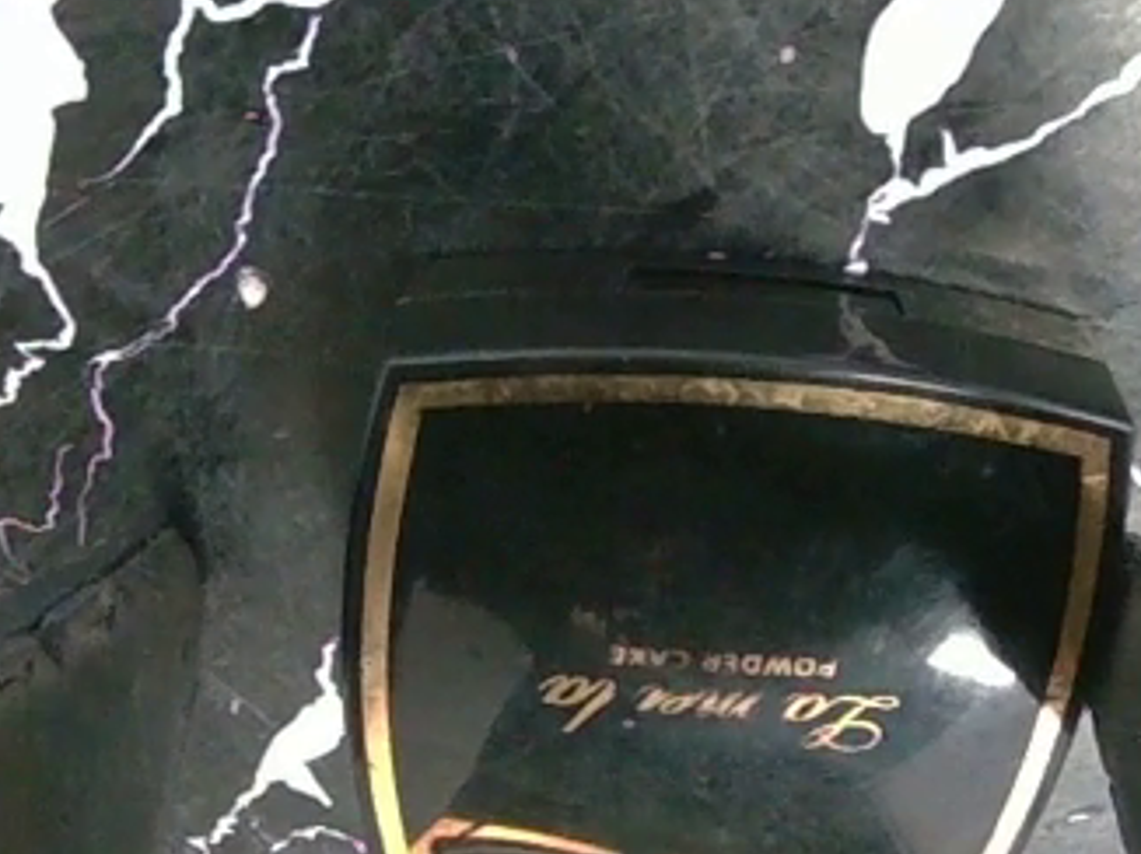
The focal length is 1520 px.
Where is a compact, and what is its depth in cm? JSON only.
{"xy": [736, 519], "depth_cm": 12.6}
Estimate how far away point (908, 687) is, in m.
0.135
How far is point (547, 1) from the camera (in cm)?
12.3
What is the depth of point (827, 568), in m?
0.129
